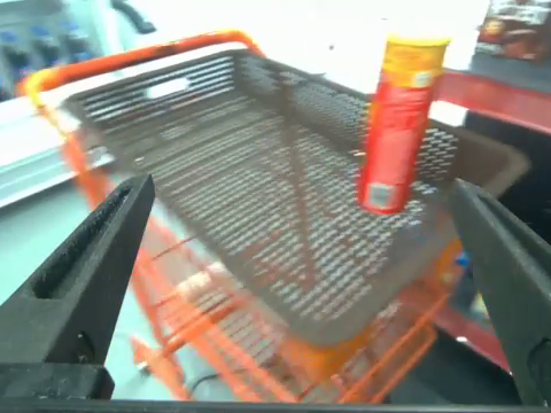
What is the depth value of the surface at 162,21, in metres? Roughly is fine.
1.76
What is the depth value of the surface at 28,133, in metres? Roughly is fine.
1.49
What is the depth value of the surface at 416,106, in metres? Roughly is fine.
0.36
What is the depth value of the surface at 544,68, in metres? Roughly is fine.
0.50
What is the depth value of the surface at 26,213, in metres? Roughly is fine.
1.48
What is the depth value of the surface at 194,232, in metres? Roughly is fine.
0.37
